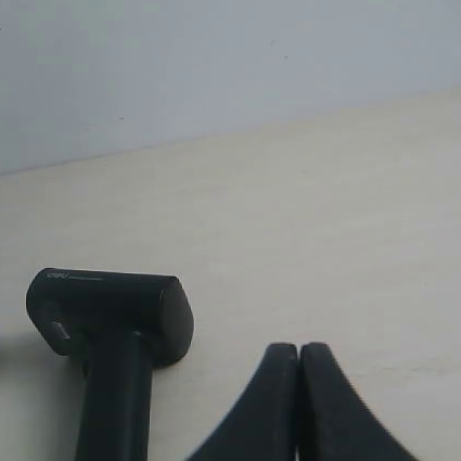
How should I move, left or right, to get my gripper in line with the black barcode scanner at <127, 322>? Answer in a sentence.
For alignment with the black barcode scanner at <127, 322>, the direction of travel is left.

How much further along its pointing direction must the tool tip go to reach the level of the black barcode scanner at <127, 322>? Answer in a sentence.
To be level with the black barcode scanner at <127, 322>, the gripper must still advance 20 cm.

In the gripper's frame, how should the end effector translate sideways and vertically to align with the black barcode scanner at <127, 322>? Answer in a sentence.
The sideways and vertical offset from the gripper's axis to the black barcode scanner at <127, 322> is 10 cm left and 10 cm down.

